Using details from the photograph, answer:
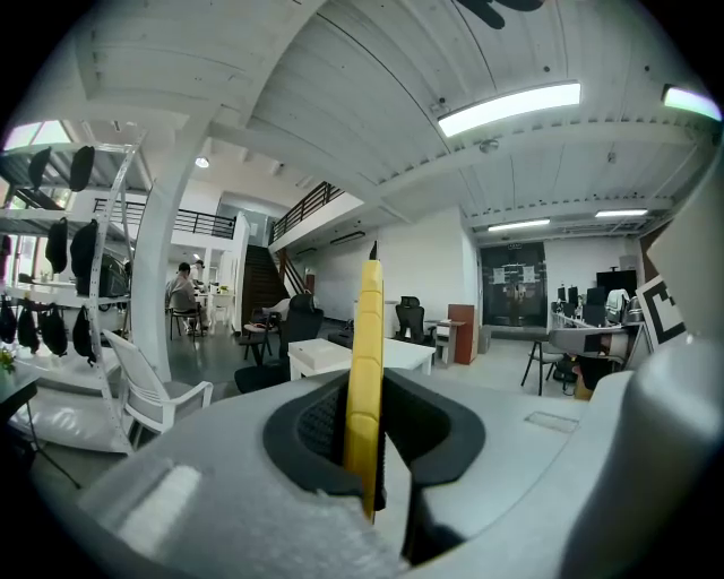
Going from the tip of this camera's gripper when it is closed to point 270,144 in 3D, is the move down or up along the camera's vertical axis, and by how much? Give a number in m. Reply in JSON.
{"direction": "up", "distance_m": 1.481}

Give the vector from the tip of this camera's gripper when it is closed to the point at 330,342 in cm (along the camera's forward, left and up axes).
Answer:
(92.6, 22.7, -31.8)

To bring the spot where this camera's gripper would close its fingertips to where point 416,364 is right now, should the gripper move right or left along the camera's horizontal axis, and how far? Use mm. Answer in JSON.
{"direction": "right", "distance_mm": 291}

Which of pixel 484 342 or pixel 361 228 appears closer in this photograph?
pixel 484 342

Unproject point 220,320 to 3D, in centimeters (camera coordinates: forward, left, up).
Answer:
(331.7, 348.7, -89.0)

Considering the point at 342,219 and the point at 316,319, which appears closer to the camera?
the point at 316,319

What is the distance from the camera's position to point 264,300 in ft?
13.551

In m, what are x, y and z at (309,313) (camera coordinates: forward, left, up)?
(1.402, 0.478, -0.258)

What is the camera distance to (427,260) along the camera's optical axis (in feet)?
10.435

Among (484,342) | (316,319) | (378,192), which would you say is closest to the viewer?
(316,319)

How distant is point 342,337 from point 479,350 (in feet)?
10.486

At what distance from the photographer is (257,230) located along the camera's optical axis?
6767mm

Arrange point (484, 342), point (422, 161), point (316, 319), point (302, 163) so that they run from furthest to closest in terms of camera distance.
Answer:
point (484, 342)
point (422, 161)
point (302, 163)
point (316, 319)

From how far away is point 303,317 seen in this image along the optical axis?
1.431 meters

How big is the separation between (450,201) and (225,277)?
220.34 inches

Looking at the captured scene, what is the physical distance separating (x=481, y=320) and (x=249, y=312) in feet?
18.931

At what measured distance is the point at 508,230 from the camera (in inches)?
127.05

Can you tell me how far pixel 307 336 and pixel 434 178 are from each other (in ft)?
8.643

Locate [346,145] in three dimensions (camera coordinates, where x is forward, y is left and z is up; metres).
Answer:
(1.680, 0.221, 1.634)

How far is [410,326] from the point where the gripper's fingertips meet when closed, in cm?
271.8

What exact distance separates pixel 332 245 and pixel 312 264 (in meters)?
1.214

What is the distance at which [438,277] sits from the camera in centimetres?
300.8

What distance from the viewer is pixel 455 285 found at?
9.140 ft

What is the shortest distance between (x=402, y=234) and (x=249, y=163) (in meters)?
7.031

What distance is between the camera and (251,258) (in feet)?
16.467

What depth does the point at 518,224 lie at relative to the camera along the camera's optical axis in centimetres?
230.3

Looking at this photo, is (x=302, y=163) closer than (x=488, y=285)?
Yes
